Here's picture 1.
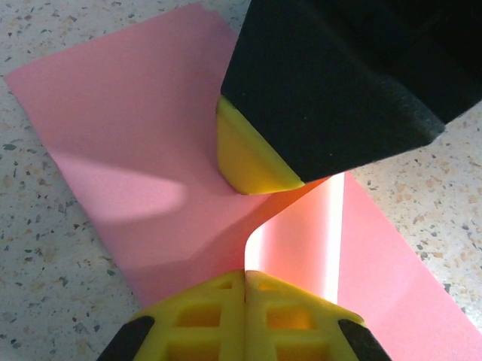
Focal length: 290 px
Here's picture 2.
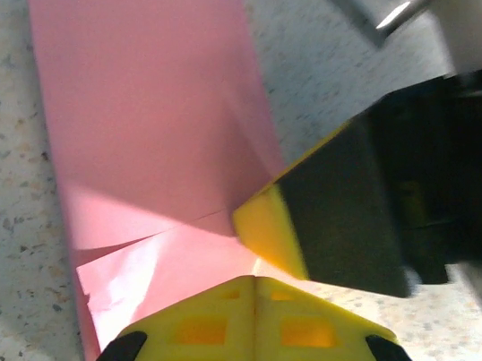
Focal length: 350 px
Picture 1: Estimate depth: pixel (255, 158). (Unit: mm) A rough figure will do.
86

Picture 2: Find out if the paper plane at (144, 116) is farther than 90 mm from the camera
Yes

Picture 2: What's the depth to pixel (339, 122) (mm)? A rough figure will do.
186

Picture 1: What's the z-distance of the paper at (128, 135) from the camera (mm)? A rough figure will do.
125

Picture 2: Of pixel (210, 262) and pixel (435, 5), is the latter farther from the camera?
No

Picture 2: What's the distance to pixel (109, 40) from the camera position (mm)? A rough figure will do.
145

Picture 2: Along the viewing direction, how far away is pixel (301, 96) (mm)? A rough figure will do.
180

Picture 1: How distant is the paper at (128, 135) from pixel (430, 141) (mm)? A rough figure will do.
109

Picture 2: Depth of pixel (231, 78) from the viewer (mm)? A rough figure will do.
165

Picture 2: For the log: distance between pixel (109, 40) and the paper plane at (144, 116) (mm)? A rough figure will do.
35

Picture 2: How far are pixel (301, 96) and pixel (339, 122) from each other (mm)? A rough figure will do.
26

